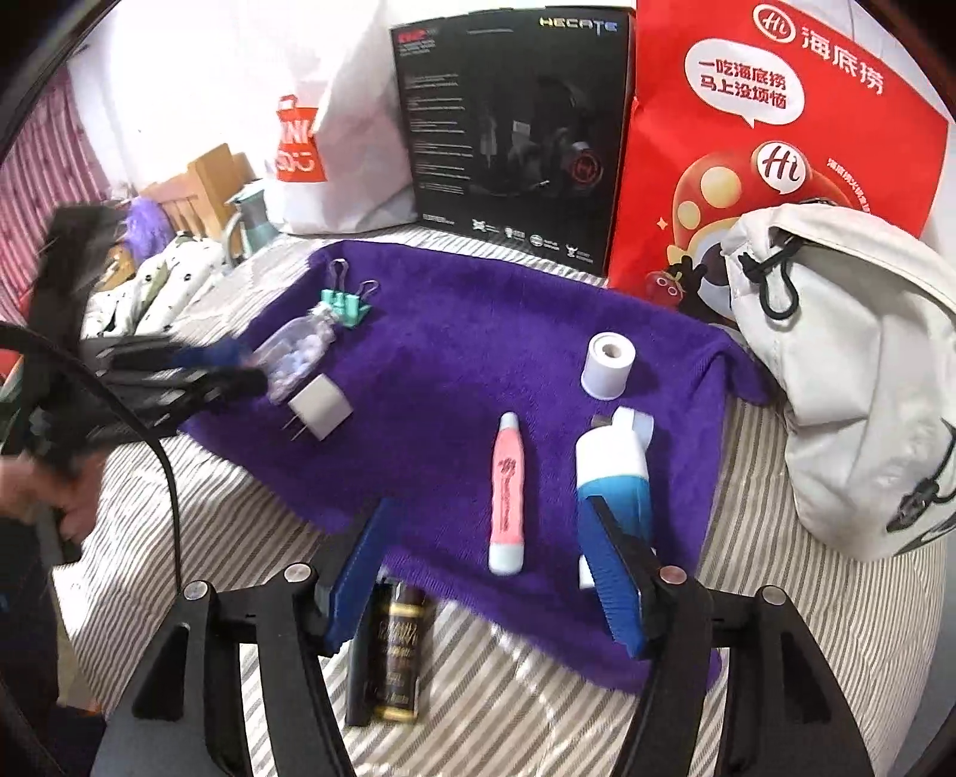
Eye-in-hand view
Would it be wrong to deny that the white cylinder located at (610, 364) is to the right of the white charger located at (323, 409), from the camera's perspective?
Answer:
Yes.
If you cropped rows off the bottom of the photo one at a time, which of the pink pen located at (508, 491) or the white cylinder located at (610, 364) would disappear first?
Answer:
The pink pen.
If the pink pen located at (508, 491) is pushed straight away from the white charger located at (323, 409), which way does the pink pen located at (508, 491) slide in the image, left or right?
Answer:
Right.
Exchanging the white cylinder located at (610, 364) with the black tube located at (395, 652), does the black tube located at (395, 652) travel toward the image's left or right side?
Answer:
Right.
